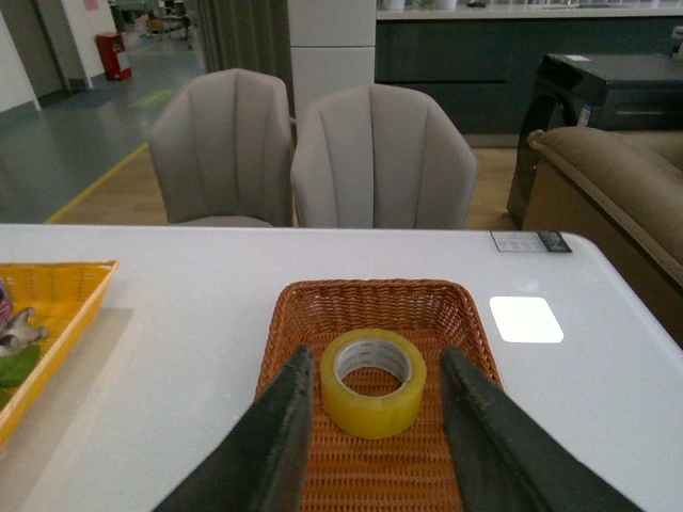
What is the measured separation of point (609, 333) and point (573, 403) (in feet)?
0.529

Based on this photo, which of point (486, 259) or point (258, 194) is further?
point (258, 194)

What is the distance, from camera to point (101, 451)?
44.4 centimetres

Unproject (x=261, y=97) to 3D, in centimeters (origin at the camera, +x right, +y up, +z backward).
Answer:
(-24.5, 50.2, -130.3)

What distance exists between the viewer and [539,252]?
0.763 metres

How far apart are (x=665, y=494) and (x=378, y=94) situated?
95.6 cm

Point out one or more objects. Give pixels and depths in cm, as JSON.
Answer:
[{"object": "basket", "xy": [368, 301], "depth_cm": 55.7}, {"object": "tape", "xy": [372, 381], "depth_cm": 49.2}]

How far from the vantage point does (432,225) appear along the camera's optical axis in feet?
3.687

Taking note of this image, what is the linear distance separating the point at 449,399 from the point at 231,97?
1.422 meters

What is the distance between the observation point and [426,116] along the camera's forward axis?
1062 millimetres

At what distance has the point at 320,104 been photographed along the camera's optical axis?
3.559ft

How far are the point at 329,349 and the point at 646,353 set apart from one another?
439 millimetres

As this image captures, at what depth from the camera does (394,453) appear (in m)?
0.423

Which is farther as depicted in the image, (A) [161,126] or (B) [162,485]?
(A) [161,126]

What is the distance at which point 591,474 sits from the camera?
2.47 inches

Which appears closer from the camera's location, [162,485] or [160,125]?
[162,485]

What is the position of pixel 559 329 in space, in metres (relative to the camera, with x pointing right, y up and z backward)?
(0.308, -0.097, -0.597)

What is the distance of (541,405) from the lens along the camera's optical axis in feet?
1.607
